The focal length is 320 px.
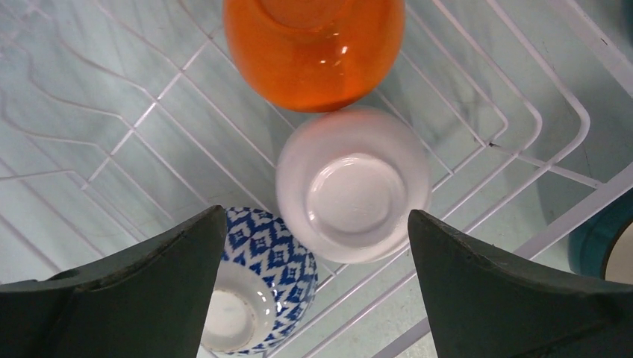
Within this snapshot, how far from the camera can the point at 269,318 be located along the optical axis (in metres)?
0.209

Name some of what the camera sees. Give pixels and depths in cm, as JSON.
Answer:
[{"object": "rack", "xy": [552, 233], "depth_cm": 14.2}, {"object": "upturned white bowl", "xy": [350, 183], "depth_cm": 18.4}]

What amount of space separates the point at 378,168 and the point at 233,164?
0.447ft

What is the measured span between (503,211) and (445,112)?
9.3cm

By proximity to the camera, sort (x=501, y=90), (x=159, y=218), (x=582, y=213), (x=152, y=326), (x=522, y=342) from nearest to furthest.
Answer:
(x=522, y=342)
(x=152, y=326)
(x=582, y=213)
(x=501, y=90)
(x=159, y=218)

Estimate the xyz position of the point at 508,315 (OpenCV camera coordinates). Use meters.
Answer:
(0.043, 0.031, 0.072)

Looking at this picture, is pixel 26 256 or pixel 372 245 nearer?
pixel 372 245

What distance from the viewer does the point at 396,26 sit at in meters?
0.180

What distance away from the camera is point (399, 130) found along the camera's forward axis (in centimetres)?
19.6

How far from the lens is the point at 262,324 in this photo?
0.680ft

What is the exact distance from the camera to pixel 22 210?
11.62 inches

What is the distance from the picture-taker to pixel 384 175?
18.1 centimetres

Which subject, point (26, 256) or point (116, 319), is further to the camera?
point (26, 256)

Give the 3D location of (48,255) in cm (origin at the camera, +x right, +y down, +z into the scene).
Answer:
(-25.8, 7.2, 30.3)

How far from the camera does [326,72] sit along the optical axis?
17.2 cm

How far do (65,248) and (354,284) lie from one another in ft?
0.896

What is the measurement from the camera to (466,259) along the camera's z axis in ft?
0.301

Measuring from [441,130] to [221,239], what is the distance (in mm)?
181
